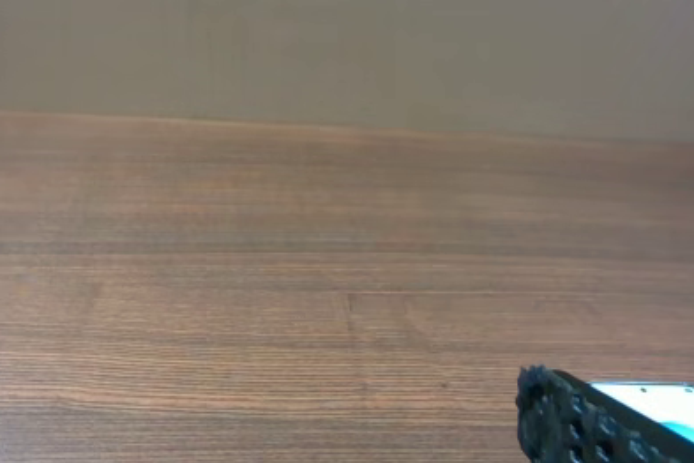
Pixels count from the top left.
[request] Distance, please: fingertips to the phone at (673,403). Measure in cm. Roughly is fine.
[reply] About 32cm.
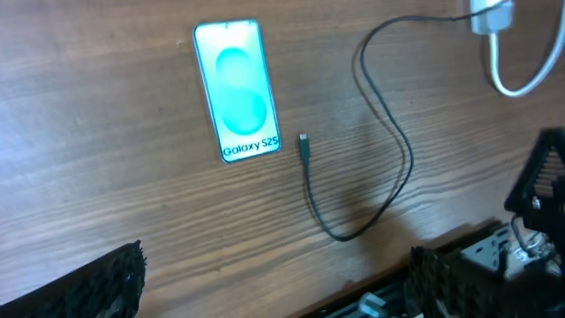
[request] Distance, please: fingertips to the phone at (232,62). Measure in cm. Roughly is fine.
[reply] About 26cm.
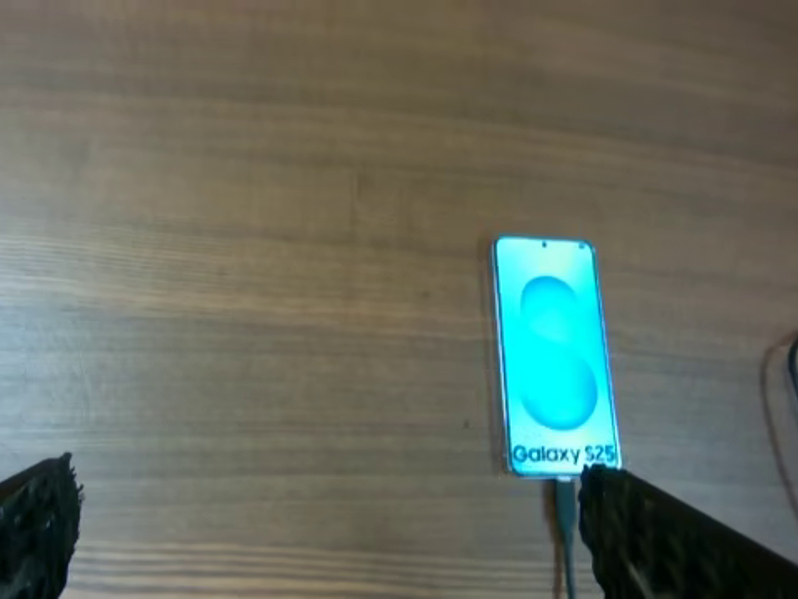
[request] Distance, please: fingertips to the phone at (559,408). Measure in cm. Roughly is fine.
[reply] About 26cm.
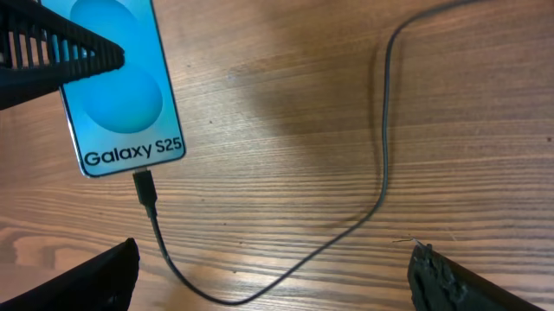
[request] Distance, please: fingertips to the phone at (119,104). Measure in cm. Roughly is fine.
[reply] About 15cm.
